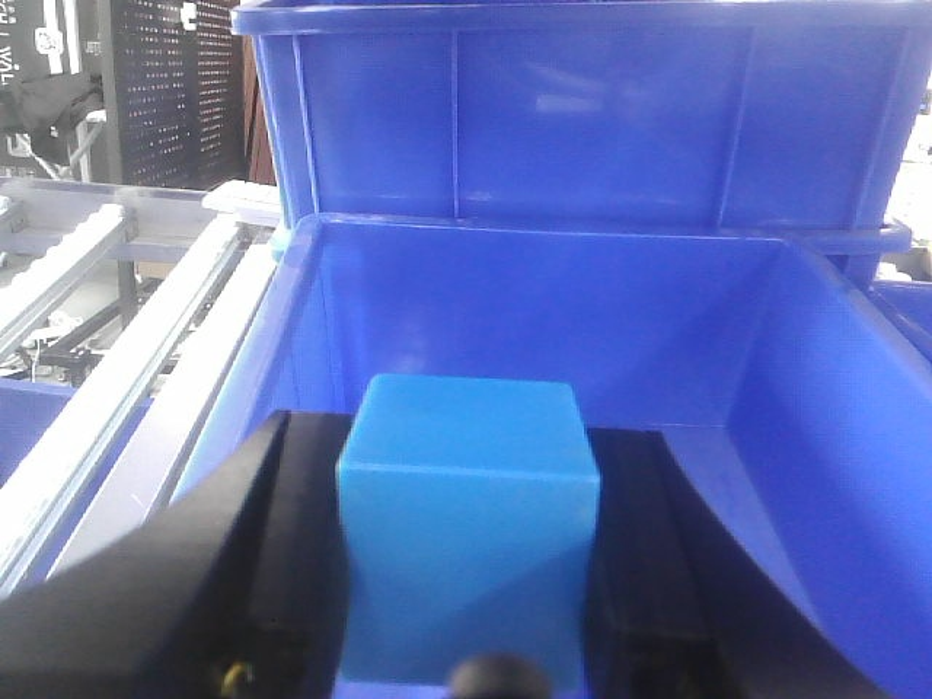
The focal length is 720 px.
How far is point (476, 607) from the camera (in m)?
0.098
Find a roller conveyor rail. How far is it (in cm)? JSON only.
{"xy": [131, 335], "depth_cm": 68.3}
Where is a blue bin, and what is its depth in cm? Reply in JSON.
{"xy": [816, 380], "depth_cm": 43.6}
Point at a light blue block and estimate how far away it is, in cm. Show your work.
Location: (466, 540)
Endpoints: (456, 663), (476, 379)
Apparent size = sqrt((476 - 456)^2 + (663 - 379)^2) = 285 px
True size ≈ 4.1 cm
Distance from the camera = focal length * true size / apparent size = 720 * 4.1 / 285 = 10.4 cm
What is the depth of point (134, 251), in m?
0.943
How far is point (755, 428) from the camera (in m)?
0.511
